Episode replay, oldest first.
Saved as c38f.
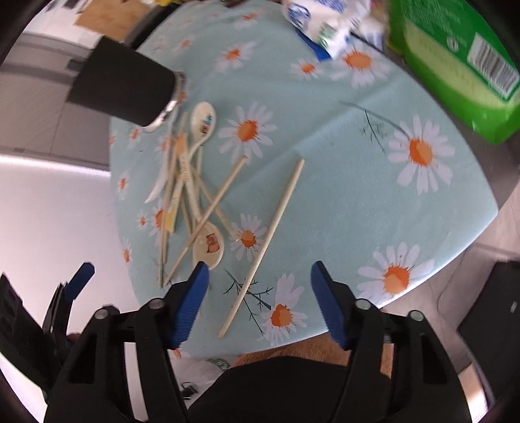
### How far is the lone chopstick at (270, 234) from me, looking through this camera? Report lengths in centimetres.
16.5 cm

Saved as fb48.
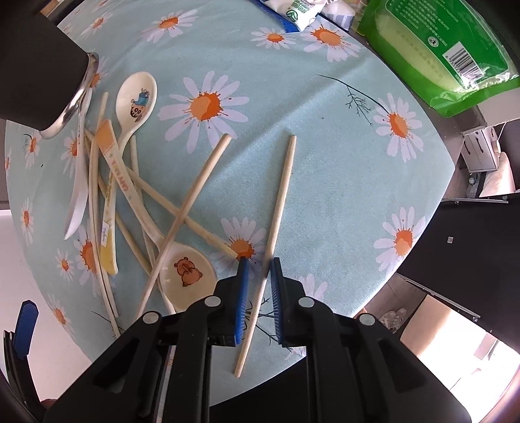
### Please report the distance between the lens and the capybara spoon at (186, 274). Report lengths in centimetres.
12.5 cm

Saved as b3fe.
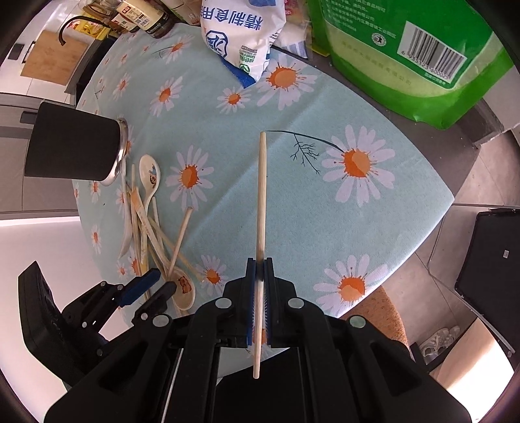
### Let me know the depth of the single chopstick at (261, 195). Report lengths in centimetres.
12.1 cm

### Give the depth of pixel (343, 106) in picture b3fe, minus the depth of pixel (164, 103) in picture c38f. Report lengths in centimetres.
-10.2 cm

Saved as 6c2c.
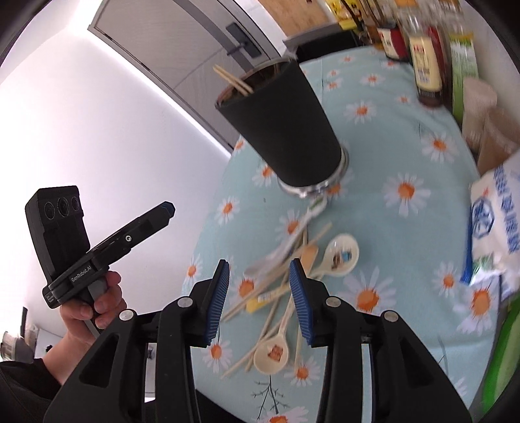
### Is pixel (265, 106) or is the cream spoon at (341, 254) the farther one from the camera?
the cream spoon at (341, 254)

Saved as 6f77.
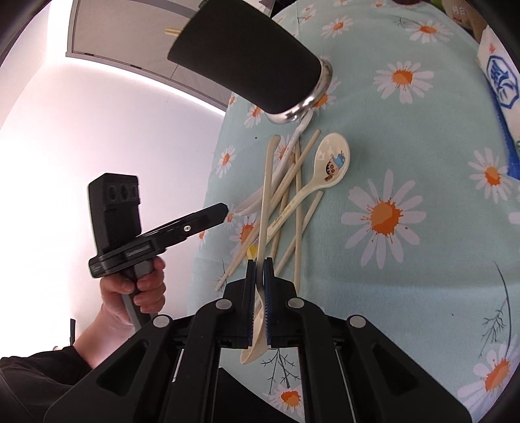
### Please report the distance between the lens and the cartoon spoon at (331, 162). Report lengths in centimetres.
15.6 cm

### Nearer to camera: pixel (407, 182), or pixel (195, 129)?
pixel (407, 182)

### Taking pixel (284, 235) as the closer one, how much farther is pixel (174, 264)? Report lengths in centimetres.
115.3 cm

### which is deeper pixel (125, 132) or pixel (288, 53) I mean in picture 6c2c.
pixel (125, 132)

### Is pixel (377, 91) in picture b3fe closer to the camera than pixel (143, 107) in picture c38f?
yes

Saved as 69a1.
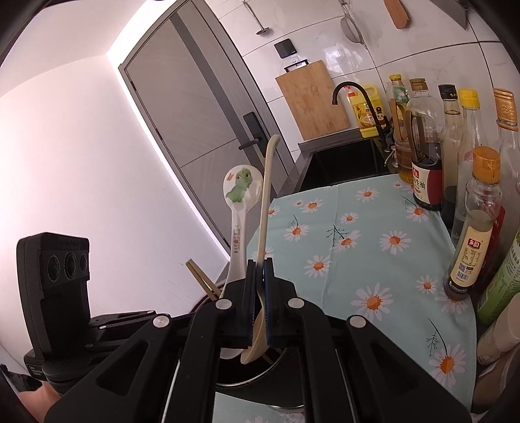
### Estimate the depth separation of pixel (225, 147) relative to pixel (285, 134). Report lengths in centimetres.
20.3 cm

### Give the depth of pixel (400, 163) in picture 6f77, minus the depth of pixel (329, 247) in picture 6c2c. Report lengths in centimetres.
-10.0 cm

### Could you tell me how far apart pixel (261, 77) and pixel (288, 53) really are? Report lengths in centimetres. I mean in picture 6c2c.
81.2 cm

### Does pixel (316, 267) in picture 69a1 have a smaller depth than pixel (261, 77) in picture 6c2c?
no

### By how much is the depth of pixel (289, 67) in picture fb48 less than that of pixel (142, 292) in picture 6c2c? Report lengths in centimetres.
109.5 cm

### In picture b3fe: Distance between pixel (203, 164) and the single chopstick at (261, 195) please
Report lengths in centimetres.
9.5 cm

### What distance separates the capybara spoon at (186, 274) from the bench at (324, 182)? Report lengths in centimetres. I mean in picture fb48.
11.2 cm

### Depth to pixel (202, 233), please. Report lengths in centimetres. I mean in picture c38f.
19.8 cm

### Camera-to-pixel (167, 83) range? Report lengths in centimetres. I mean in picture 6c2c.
119.1 cm

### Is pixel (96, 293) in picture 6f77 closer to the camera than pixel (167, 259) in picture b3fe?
no

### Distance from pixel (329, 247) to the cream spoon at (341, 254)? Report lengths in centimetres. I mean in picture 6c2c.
1.7 cm

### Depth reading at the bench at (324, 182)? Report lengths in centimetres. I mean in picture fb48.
12.7 cm

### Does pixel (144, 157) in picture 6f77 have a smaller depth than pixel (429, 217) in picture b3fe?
no

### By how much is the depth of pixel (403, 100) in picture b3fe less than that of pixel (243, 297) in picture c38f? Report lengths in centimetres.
7.6 cm

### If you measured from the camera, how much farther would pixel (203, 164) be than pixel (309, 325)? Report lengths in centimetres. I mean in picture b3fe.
12.4 cm

